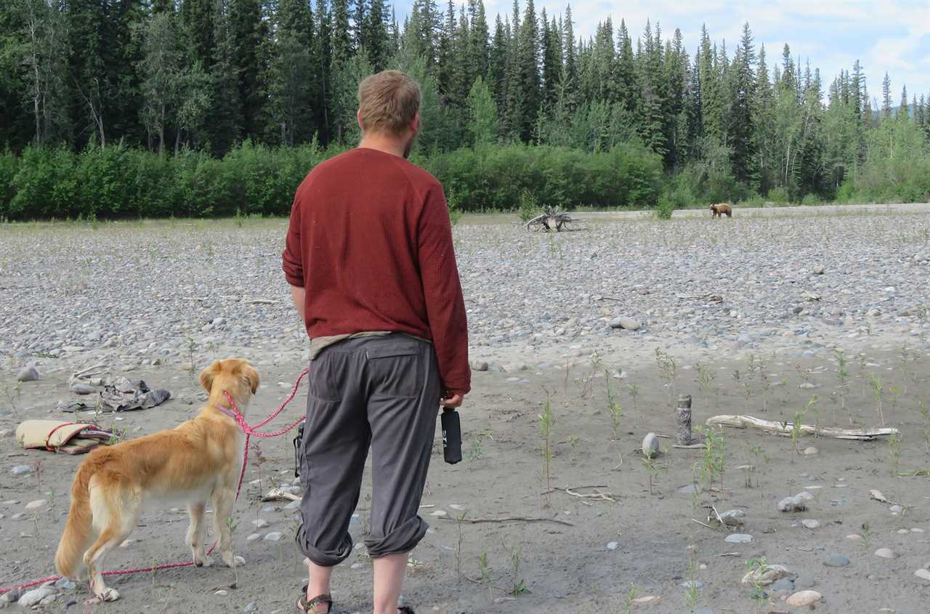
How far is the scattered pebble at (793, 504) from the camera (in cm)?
480.9
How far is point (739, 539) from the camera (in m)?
4.40
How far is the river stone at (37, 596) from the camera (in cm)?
382.2
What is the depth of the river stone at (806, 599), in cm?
363.3
